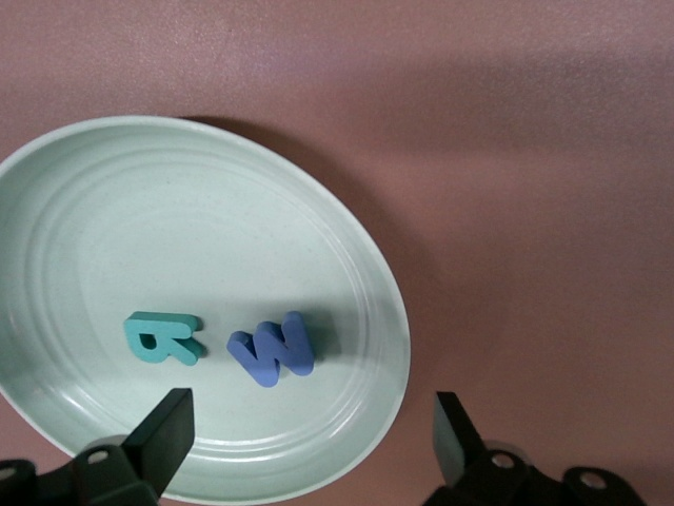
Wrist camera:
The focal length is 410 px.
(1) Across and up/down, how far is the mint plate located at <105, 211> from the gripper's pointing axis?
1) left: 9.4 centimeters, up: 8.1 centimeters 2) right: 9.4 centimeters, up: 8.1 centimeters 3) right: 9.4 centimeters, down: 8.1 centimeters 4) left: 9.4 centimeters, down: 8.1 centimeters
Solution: 1
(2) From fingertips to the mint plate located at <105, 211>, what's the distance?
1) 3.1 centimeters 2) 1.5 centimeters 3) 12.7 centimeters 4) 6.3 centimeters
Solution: 3
